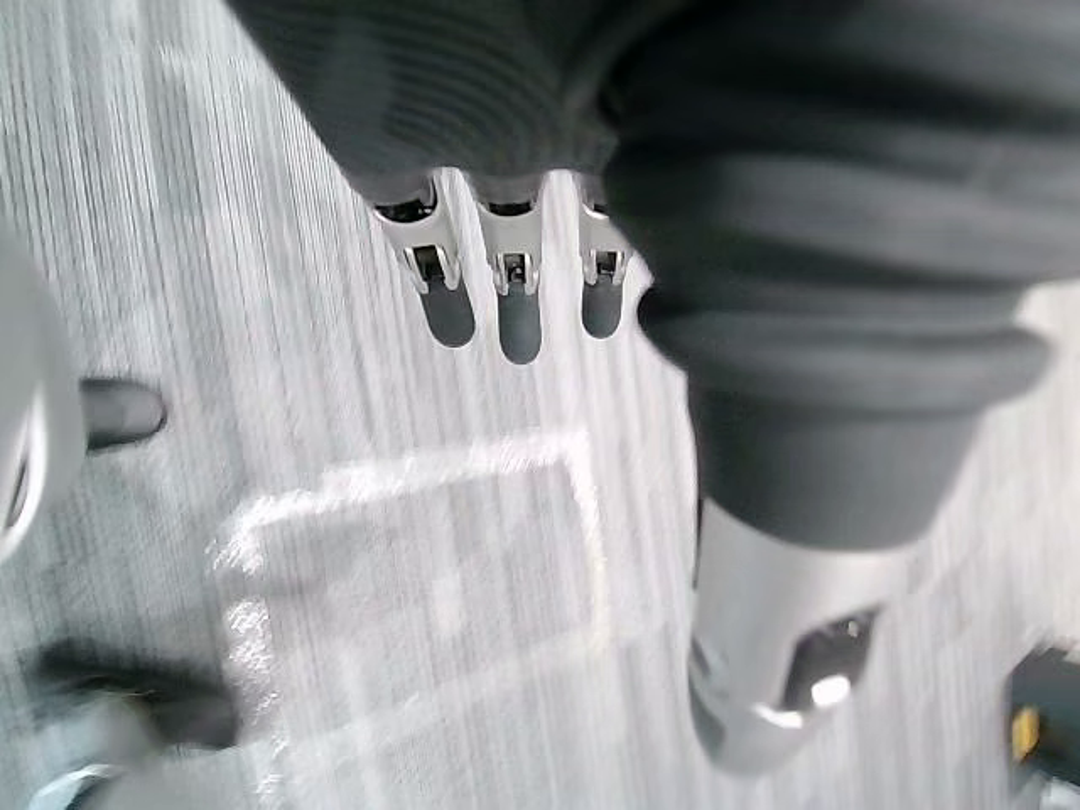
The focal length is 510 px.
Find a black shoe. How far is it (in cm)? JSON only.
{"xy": [125, 412], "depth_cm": 44.6}
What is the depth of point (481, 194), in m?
0.11
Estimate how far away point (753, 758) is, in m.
0.10
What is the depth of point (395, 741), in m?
0.57
